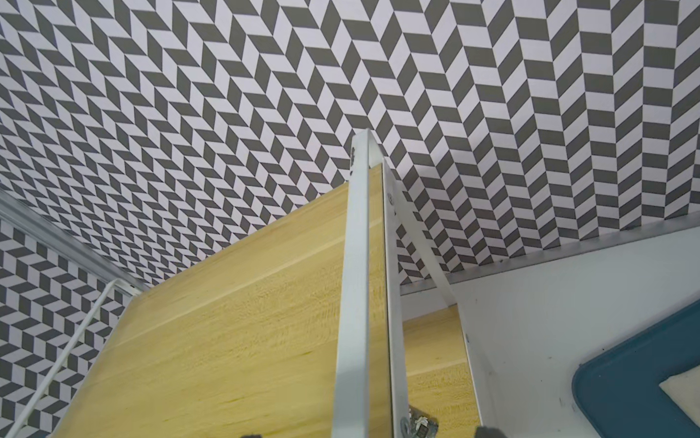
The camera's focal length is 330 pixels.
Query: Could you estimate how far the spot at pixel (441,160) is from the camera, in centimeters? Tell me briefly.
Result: 44.0 centimeters from the camera.
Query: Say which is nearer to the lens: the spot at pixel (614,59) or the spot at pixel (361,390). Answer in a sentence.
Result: The spot at pixel (361,390) is closest.
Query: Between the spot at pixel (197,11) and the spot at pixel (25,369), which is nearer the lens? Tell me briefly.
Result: The spot at pixel (197,11), it seems.
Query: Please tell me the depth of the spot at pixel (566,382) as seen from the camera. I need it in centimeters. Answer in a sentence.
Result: The depth is 37.5 centimeters.
